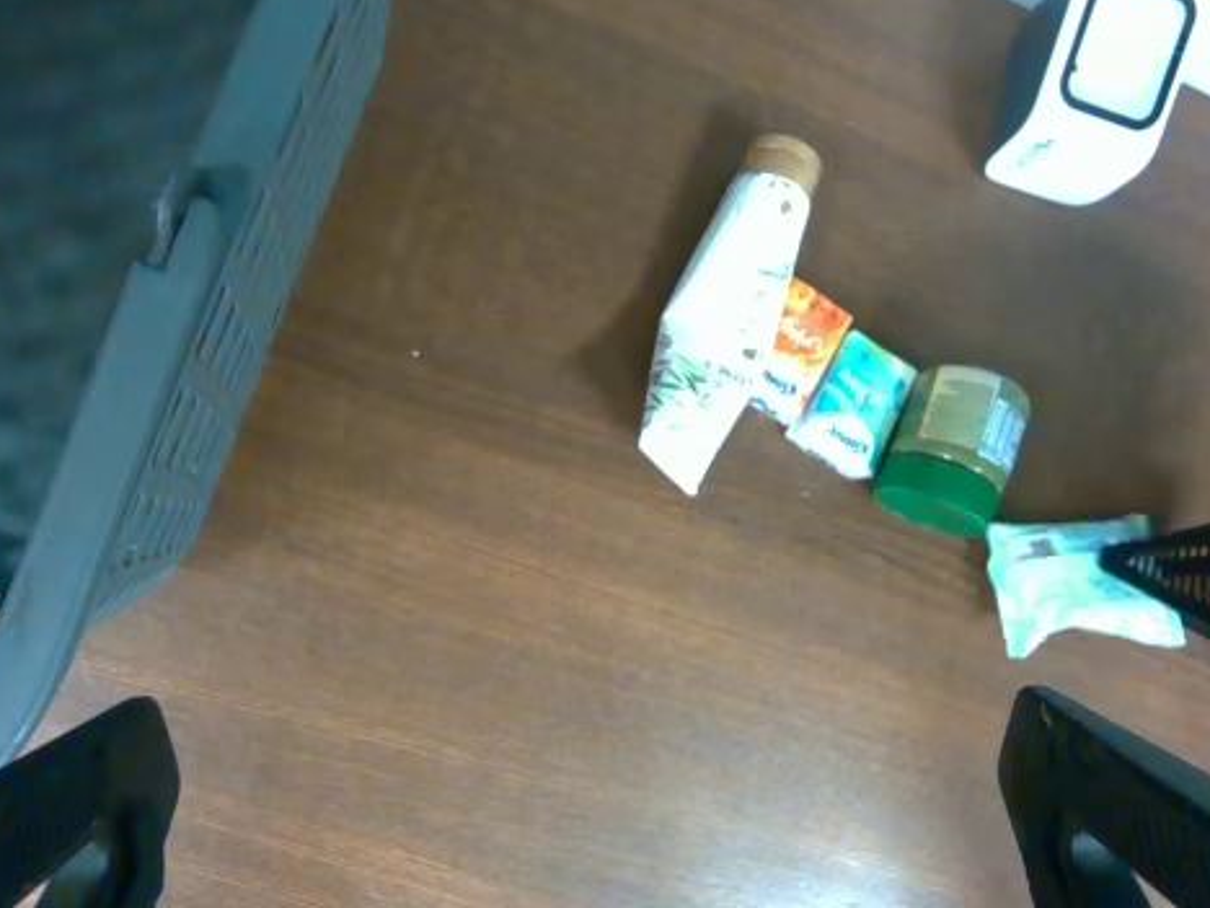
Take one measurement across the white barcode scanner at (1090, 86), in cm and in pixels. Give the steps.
Physical span ~ 10.3 cm
Edges: (1007, 67), (1173, 105)
Span in the image = sqrt((1173 - 1007)**2 + (105 - 67)**2) = 170 px
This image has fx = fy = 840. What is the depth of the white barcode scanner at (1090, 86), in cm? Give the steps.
Depth = focal length * physical span / span in the image = 840 * 10.3 / 170 = 50.9 cm
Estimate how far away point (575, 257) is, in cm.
49.8
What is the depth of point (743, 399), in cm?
47.1
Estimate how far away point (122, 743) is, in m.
0.09
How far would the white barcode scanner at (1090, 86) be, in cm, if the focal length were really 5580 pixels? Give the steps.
Depth = focal length * physical span / span in the image = 5580 * 10.3 / 170 = 338.1 cm
